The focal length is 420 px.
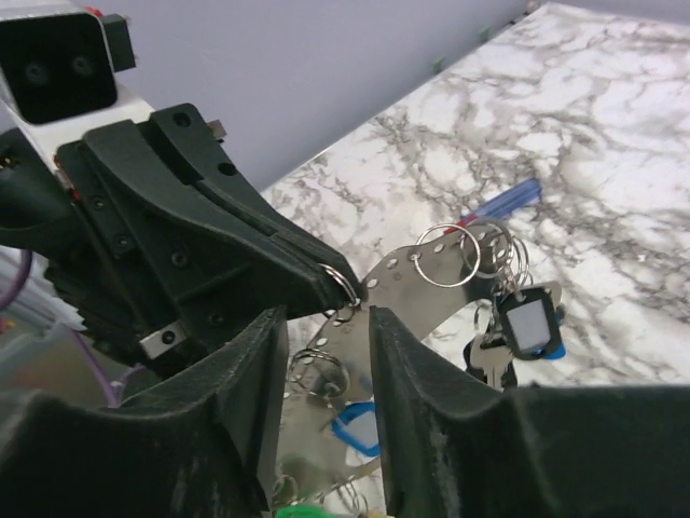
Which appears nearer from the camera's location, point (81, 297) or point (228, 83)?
point (81, 297)

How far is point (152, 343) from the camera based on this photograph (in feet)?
0.59

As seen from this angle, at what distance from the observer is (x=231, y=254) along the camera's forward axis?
158 millimetres

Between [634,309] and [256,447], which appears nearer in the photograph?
[256,447]

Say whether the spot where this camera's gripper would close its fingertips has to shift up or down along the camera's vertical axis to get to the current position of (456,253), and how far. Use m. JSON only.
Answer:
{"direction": "up", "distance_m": 0.023}

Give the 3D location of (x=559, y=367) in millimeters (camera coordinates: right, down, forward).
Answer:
(182, 91, 363)

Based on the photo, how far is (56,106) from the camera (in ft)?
0.59

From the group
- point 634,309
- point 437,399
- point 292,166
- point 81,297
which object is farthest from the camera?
point 292,166

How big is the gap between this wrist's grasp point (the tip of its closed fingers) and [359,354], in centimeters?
1.9

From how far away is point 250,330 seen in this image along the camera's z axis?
11.6 cm

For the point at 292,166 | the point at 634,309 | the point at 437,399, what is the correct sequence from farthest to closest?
the point at 292,166 → the point at 634,309 → the point at 437,399

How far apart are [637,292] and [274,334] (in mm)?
379

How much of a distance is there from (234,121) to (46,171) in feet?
1.63

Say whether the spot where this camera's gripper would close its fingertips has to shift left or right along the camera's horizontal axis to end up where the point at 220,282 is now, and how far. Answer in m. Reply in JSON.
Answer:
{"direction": "left", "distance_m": 0.045}

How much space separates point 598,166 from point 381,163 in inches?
11.28

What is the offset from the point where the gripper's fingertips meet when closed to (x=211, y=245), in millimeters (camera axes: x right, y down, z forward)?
(-48, -26, 16)

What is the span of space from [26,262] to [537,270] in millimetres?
430

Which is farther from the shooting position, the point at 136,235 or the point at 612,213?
the point at 612,213

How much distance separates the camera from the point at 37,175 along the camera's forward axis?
219 millimetres

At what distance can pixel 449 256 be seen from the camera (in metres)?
0.16

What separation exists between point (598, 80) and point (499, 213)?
0.26m

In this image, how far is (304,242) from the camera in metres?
0.15

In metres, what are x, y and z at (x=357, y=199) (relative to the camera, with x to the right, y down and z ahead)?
(0.013, -0.090, 0.604)

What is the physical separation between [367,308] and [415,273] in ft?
0.07

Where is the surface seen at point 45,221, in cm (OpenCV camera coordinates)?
(-15.9, -2.1, 21.9)

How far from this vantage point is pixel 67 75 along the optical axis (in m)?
0.18

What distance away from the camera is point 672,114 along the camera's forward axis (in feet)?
1.55
